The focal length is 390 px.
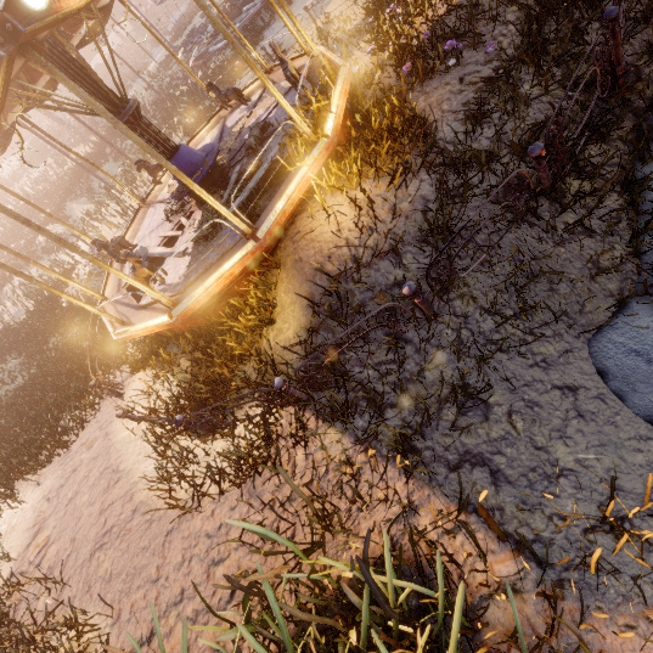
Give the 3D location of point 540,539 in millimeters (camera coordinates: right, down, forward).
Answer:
(1750, 1727, 3263)

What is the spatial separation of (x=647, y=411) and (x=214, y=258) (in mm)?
6304

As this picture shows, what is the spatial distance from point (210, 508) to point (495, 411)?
377cm

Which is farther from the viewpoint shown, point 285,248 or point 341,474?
point 285,248

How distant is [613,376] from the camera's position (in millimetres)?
3933

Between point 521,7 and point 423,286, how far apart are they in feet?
17.6

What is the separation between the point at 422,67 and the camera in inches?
289

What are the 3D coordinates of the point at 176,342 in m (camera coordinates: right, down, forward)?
(-3.12, 0.31, 8.22)

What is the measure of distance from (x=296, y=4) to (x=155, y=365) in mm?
19068

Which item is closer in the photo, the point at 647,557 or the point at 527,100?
the point at 647,557

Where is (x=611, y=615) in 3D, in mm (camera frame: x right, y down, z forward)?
(1934, 1956, 2738)

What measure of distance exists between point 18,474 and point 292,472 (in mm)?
6632

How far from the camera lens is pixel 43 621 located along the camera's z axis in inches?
210

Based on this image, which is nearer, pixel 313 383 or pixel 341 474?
pixel 341 474

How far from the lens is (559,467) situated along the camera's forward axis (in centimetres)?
357

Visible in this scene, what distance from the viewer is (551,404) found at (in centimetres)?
398

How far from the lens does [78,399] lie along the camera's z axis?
9696mm

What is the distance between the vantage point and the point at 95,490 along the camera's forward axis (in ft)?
21.8

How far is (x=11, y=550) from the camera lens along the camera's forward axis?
7.11 m

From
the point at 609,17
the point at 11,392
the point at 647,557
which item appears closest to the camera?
the point at 647,557

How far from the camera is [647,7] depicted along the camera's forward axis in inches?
188

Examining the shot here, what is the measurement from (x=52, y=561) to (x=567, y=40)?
10661mm

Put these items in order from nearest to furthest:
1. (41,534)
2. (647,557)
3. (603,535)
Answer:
(647,557) → (603,535) → (41,534)
